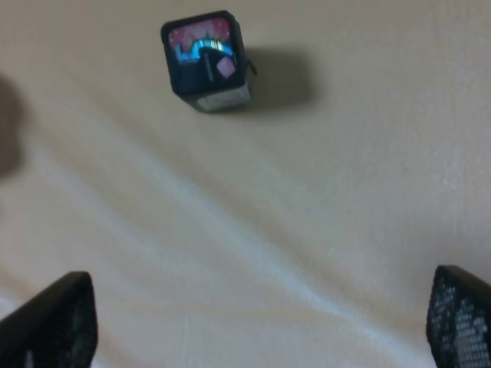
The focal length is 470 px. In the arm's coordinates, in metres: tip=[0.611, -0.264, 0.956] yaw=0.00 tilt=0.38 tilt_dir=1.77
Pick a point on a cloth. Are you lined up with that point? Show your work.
Cloth: pixel (275, 233)
Where the gripper would land: (263, 218)
Offset right in the picture ≈ 0.009 m
Offset up in the picture ≈ -0.011 m
Picture right, in the arm's axes = (cos(yaw), sin(yaw)) = (cos(0.00), sin(0.00)) = (1.000, 0.000)
Picture up, in the arm's axes = (-sin(yaw), cos(yaw)) = (0.000, 1.000)
Move = offset right × picture right + offset up × picture up = 0.009 × (1.000, 0.000) + (-0.011) × (0.000, 1.000) = (0.009, -0.011) m
Target = tip + move = (0.611, -0.264) + (0.009, -0.011) = (0.620, -0.275) m
Distance to move = √(0.009² + (-0.011)²) = 0.014 m
Lined up (within 0.02 m)? 0.014 < 0.02, so yes
